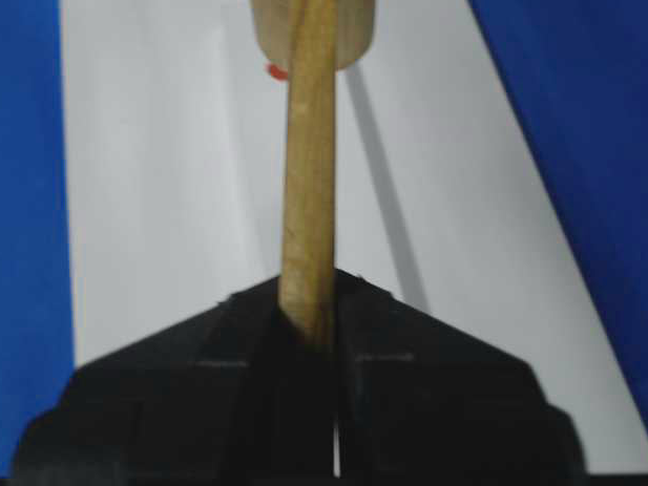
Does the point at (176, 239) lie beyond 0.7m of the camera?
no
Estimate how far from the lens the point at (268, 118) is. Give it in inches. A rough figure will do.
about 13in
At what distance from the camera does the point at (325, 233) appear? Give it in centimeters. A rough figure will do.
about 13cm
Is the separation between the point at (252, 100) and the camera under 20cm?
no
